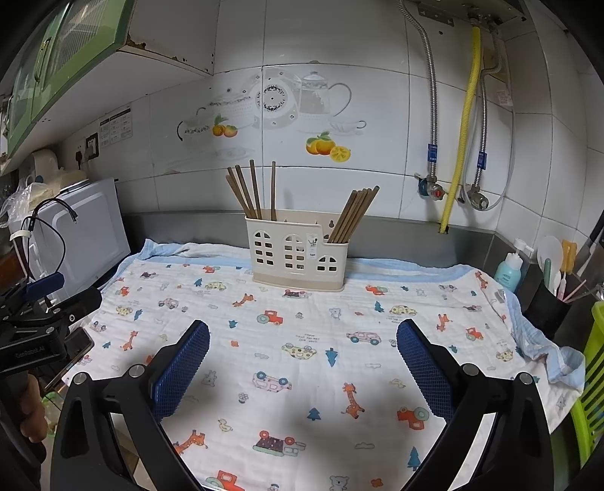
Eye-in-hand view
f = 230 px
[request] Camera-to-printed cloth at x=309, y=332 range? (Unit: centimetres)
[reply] 35.9 cm.
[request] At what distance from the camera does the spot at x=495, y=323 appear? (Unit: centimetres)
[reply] 33.5 cm.
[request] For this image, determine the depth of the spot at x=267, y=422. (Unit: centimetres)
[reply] 21.8 cm.
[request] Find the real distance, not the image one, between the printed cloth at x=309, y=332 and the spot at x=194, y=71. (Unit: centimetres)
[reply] 57.8 cm.
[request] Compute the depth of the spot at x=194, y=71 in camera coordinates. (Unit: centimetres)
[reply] 36.0 cm.
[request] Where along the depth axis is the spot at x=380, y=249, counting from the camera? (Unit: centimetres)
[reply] 55.1 cm.
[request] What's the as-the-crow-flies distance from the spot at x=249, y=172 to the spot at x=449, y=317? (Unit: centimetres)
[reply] 54.0 cm.
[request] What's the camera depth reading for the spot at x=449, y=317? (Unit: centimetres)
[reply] 37.0 cm.
